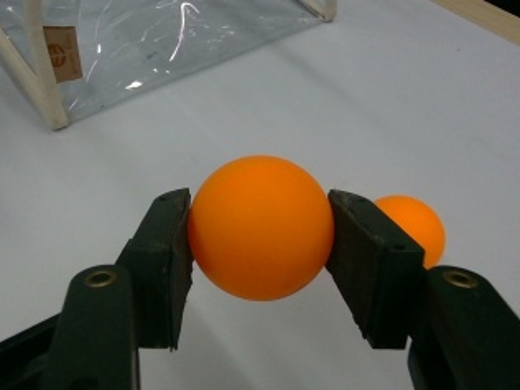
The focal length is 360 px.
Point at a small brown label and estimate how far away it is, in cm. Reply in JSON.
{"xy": [60, 35], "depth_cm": 20.2}
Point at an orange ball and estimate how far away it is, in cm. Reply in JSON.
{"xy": [408, 209], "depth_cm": 15.9}
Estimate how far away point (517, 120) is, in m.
0.251
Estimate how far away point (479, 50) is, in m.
0.298
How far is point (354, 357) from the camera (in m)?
0.158
